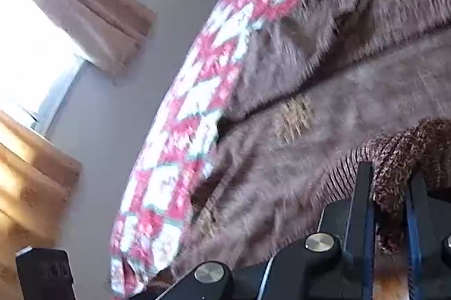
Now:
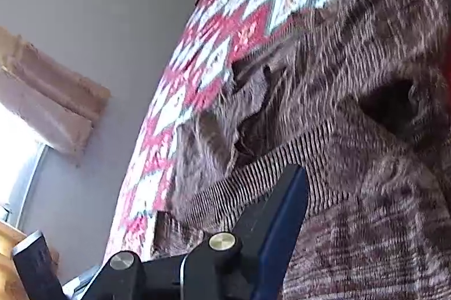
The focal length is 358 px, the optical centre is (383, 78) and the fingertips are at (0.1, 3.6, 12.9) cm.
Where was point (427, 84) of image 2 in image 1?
out of view
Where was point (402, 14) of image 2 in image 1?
out of view
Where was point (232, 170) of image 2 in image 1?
[317, 62]
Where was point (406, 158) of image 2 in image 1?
out of view
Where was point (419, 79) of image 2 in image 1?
out of view
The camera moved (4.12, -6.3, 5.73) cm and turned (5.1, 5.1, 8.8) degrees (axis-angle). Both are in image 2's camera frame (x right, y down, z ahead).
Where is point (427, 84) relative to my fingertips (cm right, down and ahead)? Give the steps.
Same point in image 1: out of view, so can't triangulate
Estimated depth: about 17.2 cm
Right of the camera = (x - centre x) * depth / focal length = (427 - 383) * 17.2 / 358 = 2.1 cm
Down from the camera = (y - centre y) * depth / focal length = (84 - 78) * 17.2 / 358 = 0.3 cm
Offset = (right, down, depth) - fingertips = (2.1, 0.3, 17.2) - (0.1, 3.6, 12.9) = (2.0, -3.3, 4.3) cm
Would the fingertips close on that exact spot? no
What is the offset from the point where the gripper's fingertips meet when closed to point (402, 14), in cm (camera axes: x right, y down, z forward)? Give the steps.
Same point in image 1: out of view, so can't triangulate
Estimated depth: about 24.8 cm
Right of the camera = (x - centre x) * depth / focal length = (402 - 383) * 24.8 / 358 = 1.3 cm
Down from the camera = (y - centre y) * depth / focal length = (14 - 78) * 24.8 / 358 = -4.4 cm
Offset = (right, down, depth) - fingertips = (1.3, -4.4, 24.8) - (0.1, 3.6, 12.9) = (1.2, -8.0, 11.9) cm
Would the fingertips close on that exact spot? no
